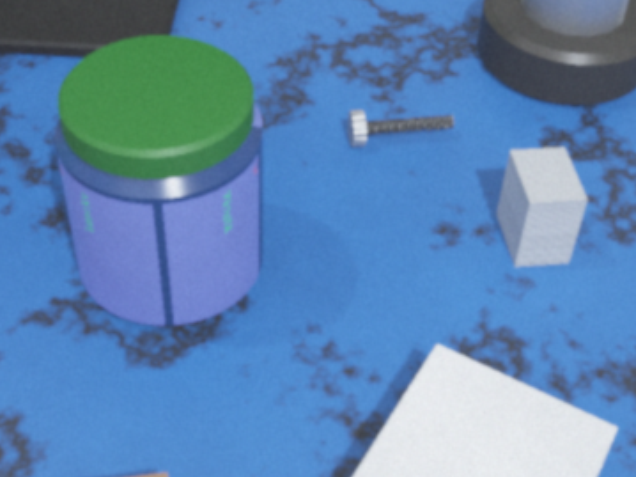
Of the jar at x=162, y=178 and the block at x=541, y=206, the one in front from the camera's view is the jar.
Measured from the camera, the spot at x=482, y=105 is 572 mm away.
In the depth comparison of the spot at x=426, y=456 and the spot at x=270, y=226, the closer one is the spot at x=426, y=456.
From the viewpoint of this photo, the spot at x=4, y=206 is 505 mm away.
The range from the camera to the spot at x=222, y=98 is 407 mm.
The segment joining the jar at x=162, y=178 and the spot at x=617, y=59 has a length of 280 mm.
